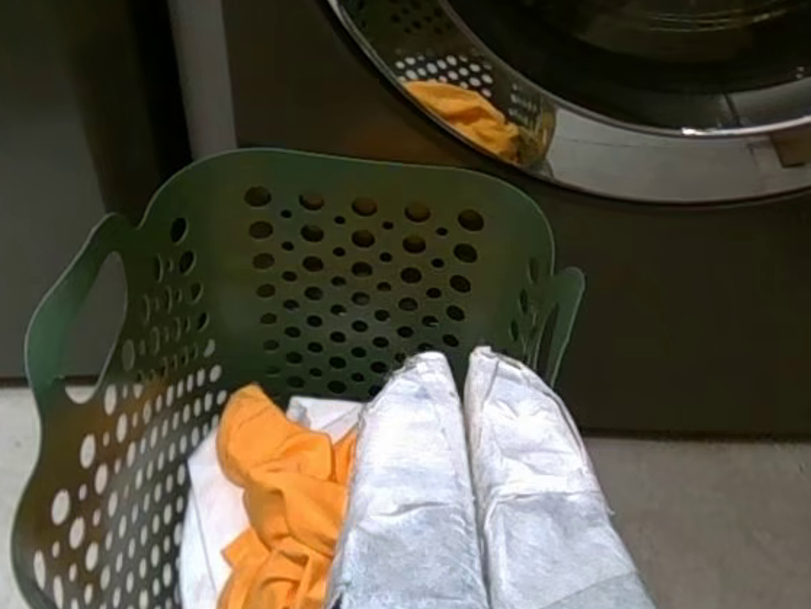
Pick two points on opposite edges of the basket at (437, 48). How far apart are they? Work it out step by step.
Physical span ≈ 5.1 cm
Edge pixels: (400, 82), (460, 28)
Span in pixels = √((460 - 400)² + (82 - 28)²) = 81 px
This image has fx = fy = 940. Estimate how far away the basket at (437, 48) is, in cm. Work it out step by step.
Depth = focal length · physical span / span in pixels = 940 · 5.1 / 81 = 59.2 cm
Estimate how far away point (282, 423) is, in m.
0.720
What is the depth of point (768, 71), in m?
0.611
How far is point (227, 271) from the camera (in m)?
0.728
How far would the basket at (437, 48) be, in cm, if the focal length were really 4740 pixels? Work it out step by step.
Depth = focal length · physical span / span in pixels = 4740 · 5.1 / 81 = 298.4 cm
